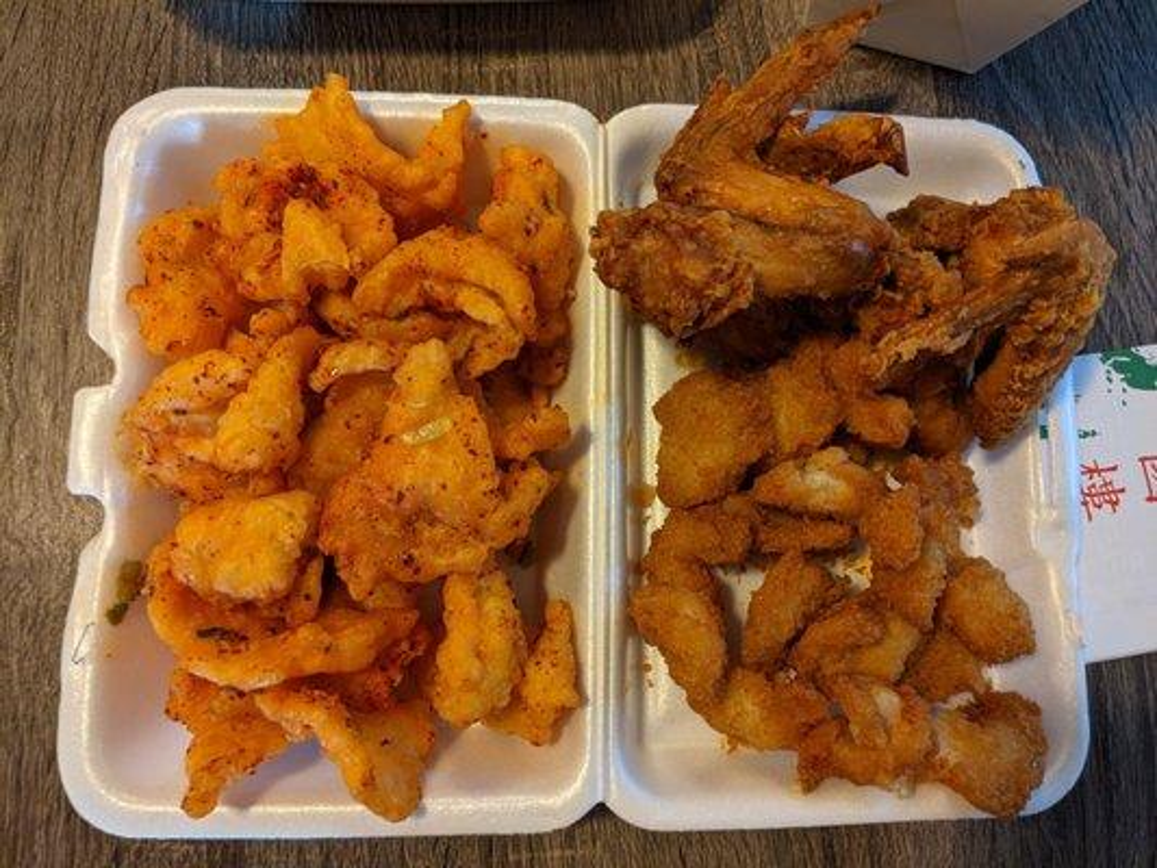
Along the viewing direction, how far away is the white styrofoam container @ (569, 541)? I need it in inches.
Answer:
16.4
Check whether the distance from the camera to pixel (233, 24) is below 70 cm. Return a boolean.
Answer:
true
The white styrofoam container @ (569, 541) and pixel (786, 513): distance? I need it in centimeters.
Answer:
6.9
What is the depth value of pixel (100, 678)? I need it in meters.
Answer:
0.383
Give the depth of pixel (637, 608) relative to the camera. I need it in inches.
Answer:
15.8
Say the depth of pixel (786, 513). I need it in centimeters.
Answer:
41.6
